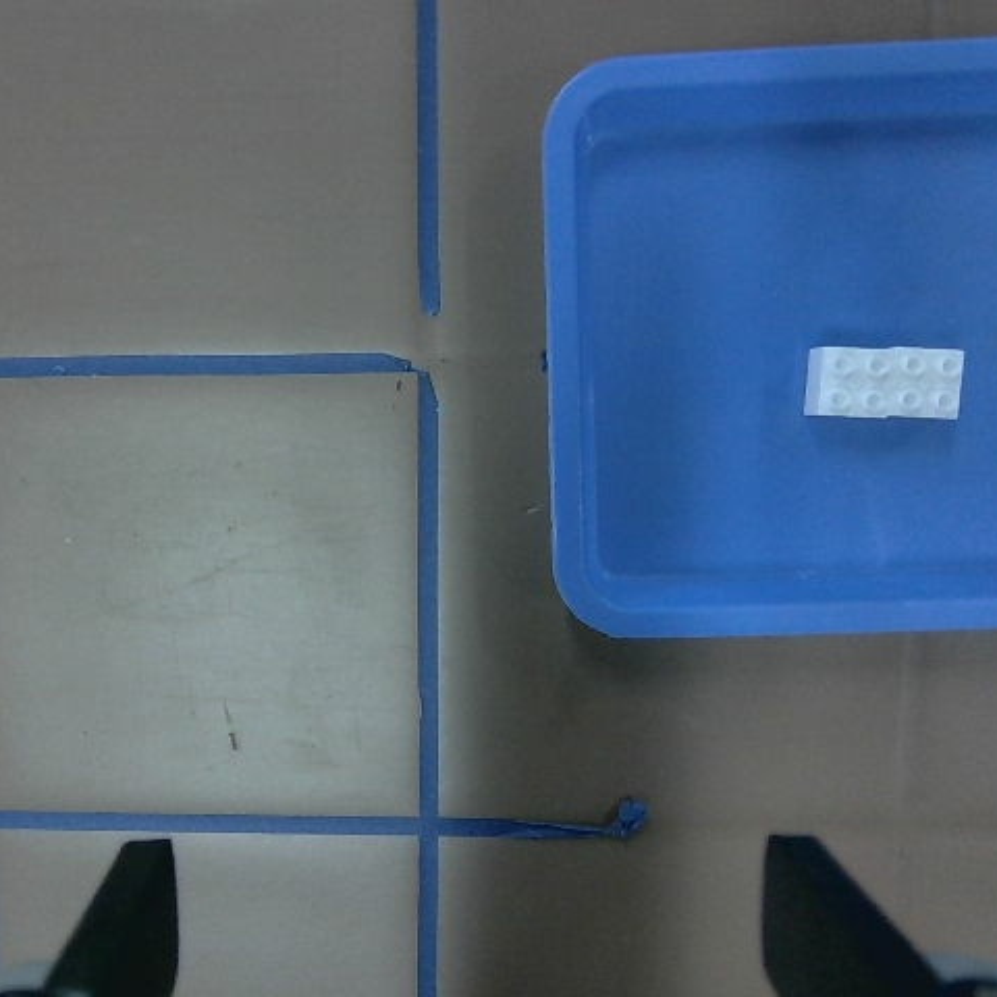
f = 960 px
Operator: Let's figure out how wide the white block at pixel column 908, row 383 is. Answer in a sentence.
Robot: Measured across, the white block at pixel column 908, row 383 comes to 31 mm.
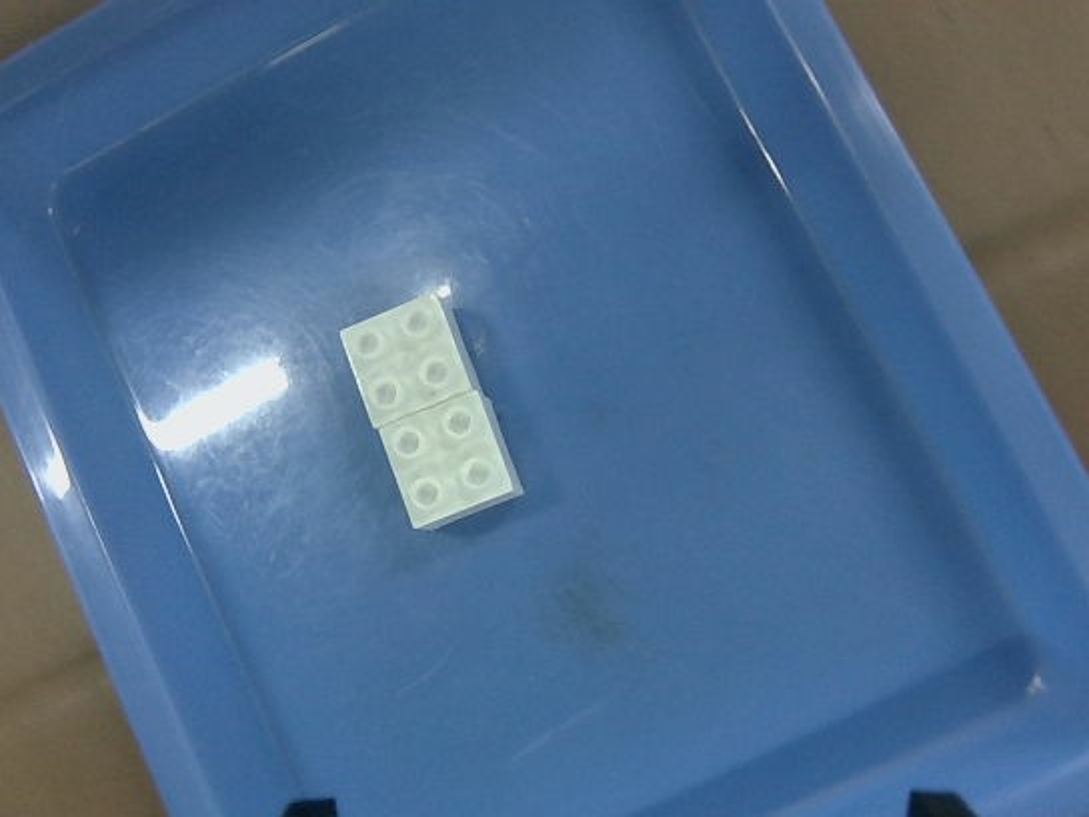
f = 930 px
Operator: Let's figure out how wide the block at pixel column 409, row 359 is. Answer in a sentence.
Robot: Measured across, the block at pixel column 409, row 359 comes to 34 mm.
